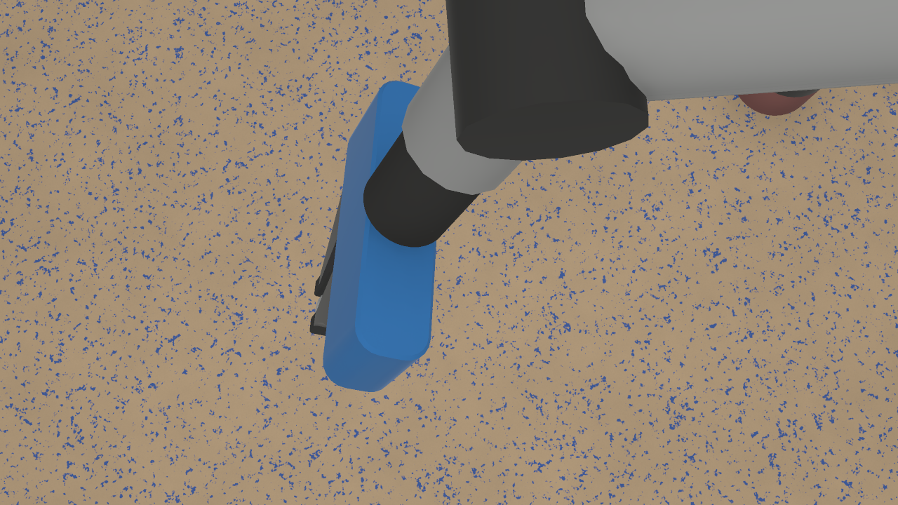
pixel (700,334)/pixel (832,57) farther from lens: pixel (700,334)
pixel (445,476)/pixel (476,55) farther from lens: pixel (445,476)
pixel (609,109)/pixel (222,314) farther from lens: pixel (222,314)
